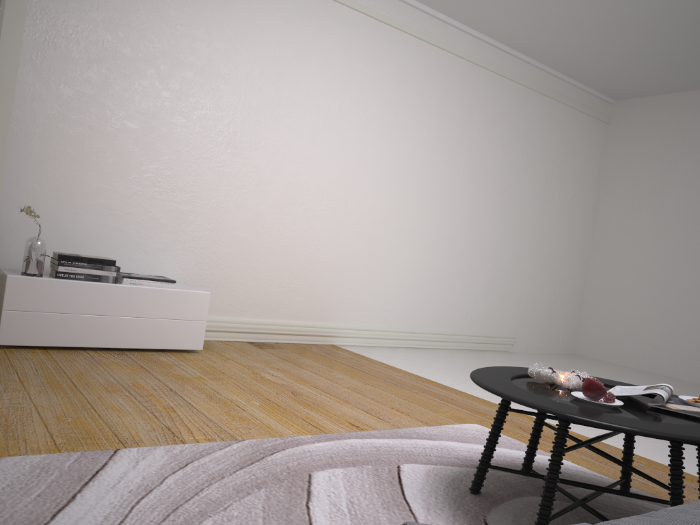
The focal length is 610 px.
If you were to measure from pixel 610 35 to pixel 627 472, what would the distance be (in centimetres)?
460

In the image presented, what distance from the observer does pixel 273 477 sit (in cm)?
208

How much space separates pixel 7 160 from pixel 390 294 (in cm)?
327

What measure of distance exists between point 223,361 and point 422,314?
8.26 feet

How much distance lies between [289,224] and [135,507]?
11.4 ft

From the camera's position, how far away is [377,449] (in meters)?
2.55

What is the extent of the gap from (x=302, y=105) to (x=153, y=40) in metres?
1.24

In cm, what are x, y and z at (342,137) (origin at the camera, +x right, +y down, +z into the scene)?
(-28, -109, 526)

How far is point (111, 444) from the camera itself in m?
2.20

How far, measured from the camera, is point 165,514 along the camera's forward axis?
1694 mm

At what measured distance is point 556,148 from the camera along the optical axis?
7.02m

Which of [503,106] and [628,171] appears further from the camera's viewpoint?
[628,171]

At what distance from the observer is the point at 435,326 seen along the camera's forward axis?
613 cm

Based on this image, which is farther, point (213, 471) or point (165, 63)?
point (165, 63)

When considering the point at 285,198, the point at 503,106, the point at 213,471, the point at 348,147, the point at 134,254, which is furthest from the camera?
the point at 503,106

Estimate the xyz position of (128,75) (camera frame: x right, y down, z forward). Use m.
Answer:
(-1.69, -1.29, 4.17)

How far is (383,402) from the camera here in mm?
3450

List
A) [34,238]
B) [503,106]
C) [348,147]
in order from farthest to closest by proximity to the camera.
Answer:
1. [503,106]
2. [348,147]
3. [34,238]

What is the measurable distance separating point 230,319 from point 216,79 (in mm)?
1835

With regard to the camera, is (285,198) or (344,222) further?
(344,222)

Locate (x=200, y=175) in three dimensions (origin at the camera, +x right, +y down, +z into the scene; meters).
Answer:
(-1.30, -0.66, 4.54)

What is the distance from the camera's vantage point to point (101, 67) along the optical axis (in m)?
4.06

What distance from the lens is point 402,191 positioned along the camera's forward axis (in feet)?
18.8
